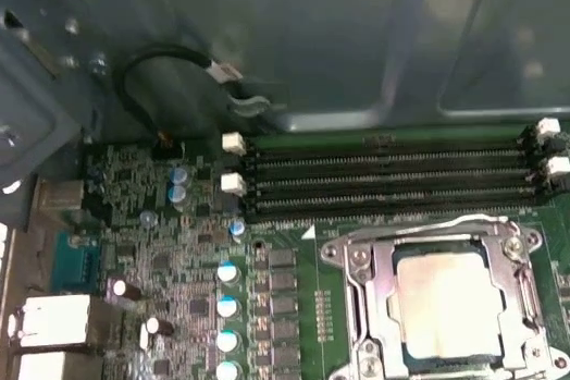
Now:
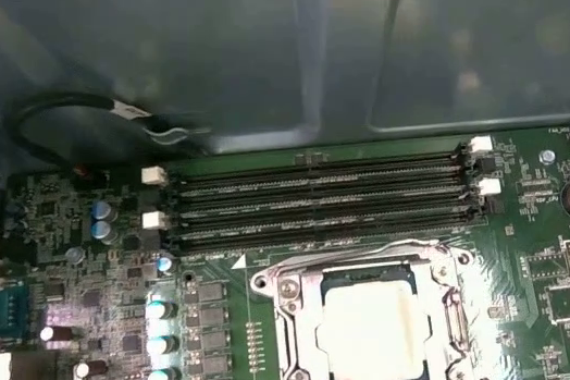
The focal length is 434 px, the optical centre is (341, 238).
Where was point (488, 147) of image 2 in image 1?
[557, 129]
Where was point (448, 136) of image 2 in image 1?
[512, 124]
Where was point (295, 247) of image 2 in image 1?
[364, 220]
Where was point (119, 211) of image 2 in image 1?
[193, 180]
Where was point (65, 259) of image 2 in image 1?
[138, 223]
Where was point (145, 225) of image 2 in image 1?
[223, 188]
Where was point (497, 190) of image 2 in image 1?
[567, 168]
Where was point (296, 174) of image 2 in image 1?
[367, 151]
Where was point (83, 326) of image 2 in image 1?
[151, 287]
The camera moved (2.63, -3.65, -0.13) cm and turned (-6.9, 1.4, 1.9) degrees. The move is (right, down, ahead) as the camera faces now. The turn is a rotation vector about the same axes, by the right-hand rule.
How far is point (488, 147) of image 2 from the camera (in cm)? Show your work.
In image 1: (557, 129)
Lens distortion: small
Without the rotation = (557, 129) rotated by (6.9, -1.4, -1.9) degrees = (547, 66)
Disparity in y = 66 − 147 = -81 px
Pixels from centre = 66 − 238 = -172 px
Depth = (focal length × move down − pixels from centre × move ahead) ÷ disparity = (434 × (-3.65) − (-172) × (-0.13)) ÷ (-81) = (-1584.1 − 22.36) ÷ (-81) = -1606.46 ÷ (-81) = 19.8 cm
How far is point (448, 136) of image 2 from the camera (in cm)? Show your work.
In image 1: (512, 124)
Lens distortion: small
Without the rotation = (512, 124) rotated by (6.9, -1.4, -1.9) degrees = (502, 62)
Disparity in y = 62 − 136 = -74 px
Pixels from centre = 62 − 238 = -176 px
Depth = (focal length × move down − pixels from centre × move ahead) ÷ disparity = (434 × (-3.65) − (-176) × (-0.13)) ÷ (-74) = (-1584.1 − 22.88) ÷ (-74) = -1606.98 ÷ (-74) = 21.7 cm
